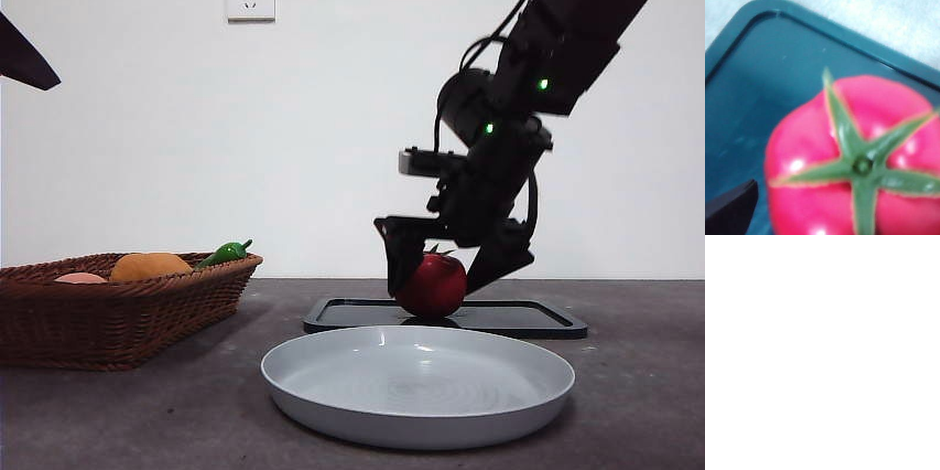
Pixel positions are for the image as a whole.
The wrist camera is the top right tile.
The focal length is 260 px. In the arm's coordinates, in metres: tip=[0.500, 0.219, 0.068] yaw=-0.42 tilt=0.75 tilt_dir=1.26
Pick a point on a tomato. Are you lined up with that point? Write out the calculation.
Tomato: pixel (862, 178)
Going straight down, the gripper lands at: (857, 187)
Gap right in the image ≈ 0.005 m
Gap up in the image ≈ -0.003 m
Image right, in the arm's axes = (cos(yaw), sin(yaw)) = (cos(-0.42), sin(-0.42)) = (0.913, -0.408)
Image up, in the arm's axes = (-sin(yaw), cos(yaw)) = (0.408, 0.913)
Move = gap right × image right + gap up × image up = 0.005 × (0.913, -0.408) + (-0.003) × (0.408, 0.913) = (0.003, -0.005) m
Target = tip + move = (0.500, 0.219) + (0.003, -0.005) = (0.503, 0.214) m
Distance to move = √(0.003² + (-0.005)²) = 0.006 m
Lined up (within 0.02 m)? 0.006 < 0.02, so yes
